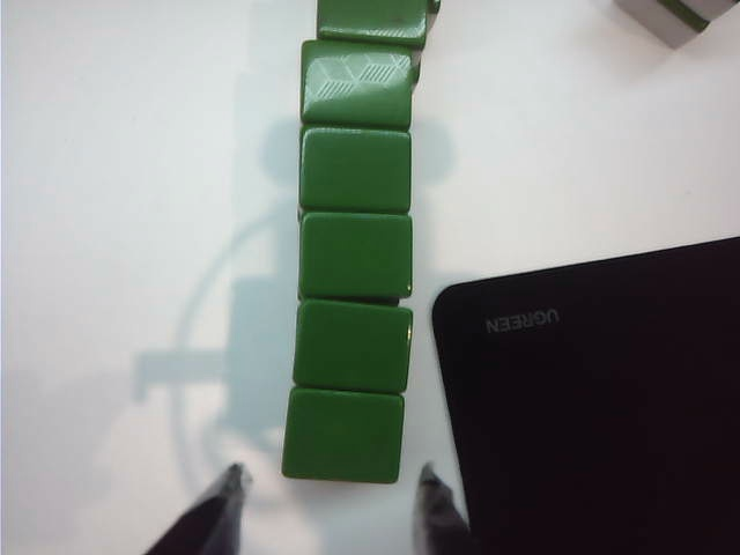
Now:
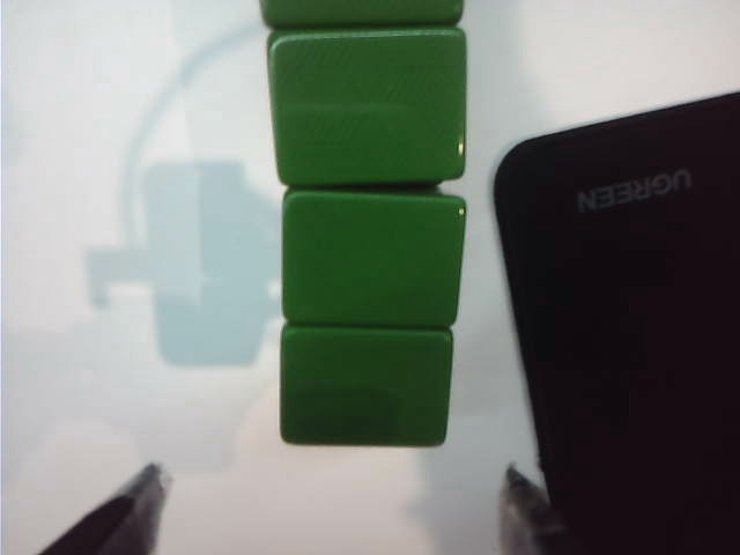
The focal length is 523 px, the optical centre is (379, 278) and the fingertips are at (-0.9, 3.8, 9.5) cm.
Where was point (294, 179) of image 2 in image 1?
[309, 290]
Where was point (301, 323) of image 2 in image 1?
[305, 385]
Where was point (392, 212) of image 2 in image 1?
[368, 315]
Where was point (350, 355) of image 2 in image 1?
[336, 410]
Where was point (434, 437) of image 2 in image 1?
[389, 477]
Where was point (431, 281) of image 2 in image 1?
[390, 361]
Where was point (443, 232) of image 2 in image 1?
[398, 330]
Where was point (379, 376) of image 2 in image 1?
[354, 427]
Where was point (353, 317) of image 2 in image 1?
[339, 383]
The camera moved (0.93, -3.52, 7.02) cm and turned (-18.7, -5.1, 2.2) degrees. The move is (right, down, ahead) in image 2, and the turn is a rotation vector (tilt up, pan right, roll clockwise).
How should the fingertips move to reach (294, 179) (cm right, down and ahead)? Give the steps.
In image 1: (309, 290)
Lens distortion: small
With the camera's turn undone = (309, 290) rotated by (18.7, 5.1, -2.2) degrees = (351, 117)
Disparity in y = 117 - 179 = -62 px
Pixels from centre = 117 - 278 = -161 px
Depth = (focal length * move down - pixels from centre * move ahead) / disparity = (523 * (-3.52) - (-161) * 7.02) / (-62) = (-1840.96 - (-1130.22)) / (-62) = -710.74 / (-62) = 11.5 cm
Right of the camera = (x - centre x) * depth / focal length = (294 - 379) * 11.5 / 523 = -1.9 cm
Down from the camera = (y - centre y) * depth / focal length = (179 - 278) * 11.5 / 523 = -2.2 cm
From the fingertips = (right, down, depth) - fingertips = (-1.9, -2.2, 11.5) - (-0.9, 3.8, 9.5) = (-1.0, -6.0, 2.0) cm
Between the fingers? no
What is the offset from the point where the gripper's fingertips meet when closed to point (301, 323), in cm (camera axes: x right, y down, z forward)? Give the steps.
In image 1: (305, 385)
Lens distortion: small
With the camera's turn undone = (305, 385) rotated by (18.7, 5.1, -2.2) degrees = (354, 214)
Disparity in y = 214 - 323 = -109 px
Pixels from centre = 214 - 278 = -64 px
Depth = (focal length * move down - pixels from centre * move ahead) / disparity = (523 * (-3.52) - (-64) * 7.02) / (-109) = (-1840.96 - (-449.28)) / (-109) = -1391.68 / (-109) = 12.8 cm
Right of the camera = (x - centre x) * depth / focal length = (301 - 379) * 12.8 / 523 = -1.9 cm
Down from the camera = (y - centre y) * depth / focal length = (323 - 278) * 12.8 / 523 = 1.1 cm
From the fingertips = (right, down, depth) - fingertips = (-1.9, 1.1, 12.8) - (-0.9, 3.8, 9.5) = (-1.0, -2.7, 3.3) cm
Between the fingers? no
